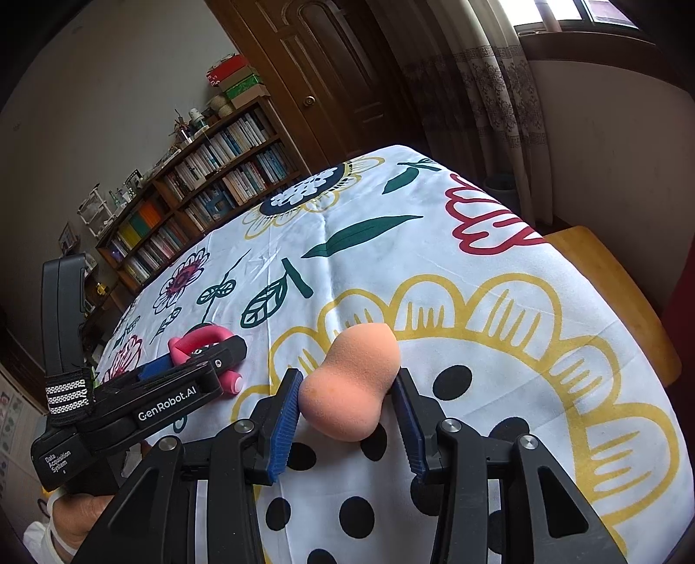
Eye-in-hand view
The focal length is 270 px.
### Roughly how far is the surface at <179, 370> from the surface at <337, 155> in the actual scene?
Just about 1693 millimetres.

### Need depth of the peach sponge at <351, 383> from the camera.
I'd say 97 millimetres.

### what is distance of the surface at <275, 414> to the camera
Approximately 80 millimetres.

### Which is closer to the camera if you compare the surface at <543, 273> and the surface at <337, 155>?
Pretty sure it's the surface at <543, 273>.

